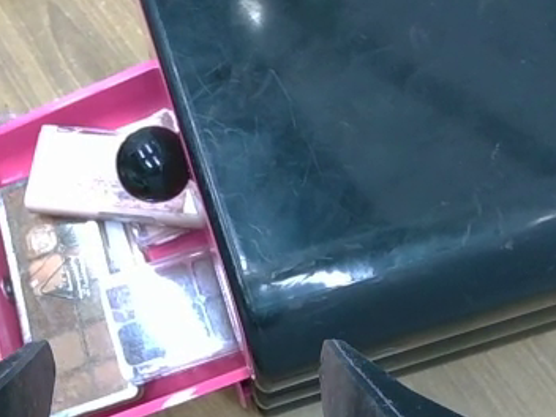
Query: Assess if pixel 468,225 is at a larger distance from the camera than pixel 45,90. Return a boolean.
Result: False
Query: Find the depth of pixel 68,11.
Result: It's 0.470 m away.
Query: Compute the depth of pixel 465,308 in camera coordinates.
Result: Roughly 0.214 m.
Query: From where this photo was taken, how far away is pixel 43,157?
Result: 0.305 m from the camera.
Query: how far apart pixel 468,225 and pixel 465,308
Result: Roughly 0.029 m in a straight line.
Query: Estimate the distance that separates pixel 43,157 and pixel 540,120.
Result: roughly 0.222 m
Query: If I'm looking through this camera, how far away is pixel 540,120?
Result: 0.226 m or so.
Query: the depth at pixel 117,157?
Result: Maybe 0.247 m.
